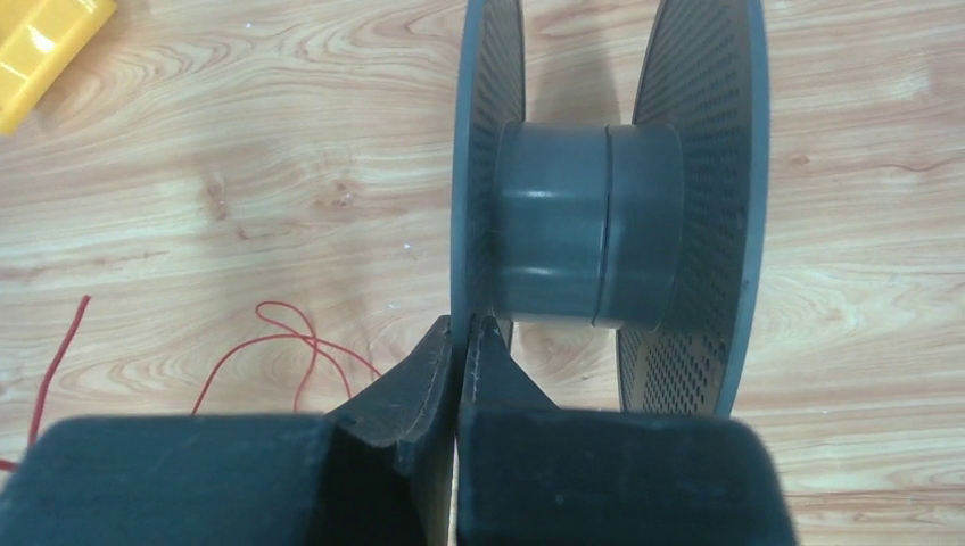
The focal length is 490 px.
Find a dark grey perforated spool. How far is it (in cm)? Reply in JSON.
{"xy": [608, 215], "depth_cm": 14.6}
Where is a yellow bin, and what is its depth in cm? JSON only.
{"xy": [48, 27], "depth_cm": 30.1}
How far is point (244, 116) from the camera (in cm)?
32.7
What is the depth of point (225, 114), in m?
0.329
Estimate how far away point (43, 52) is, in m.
0.307
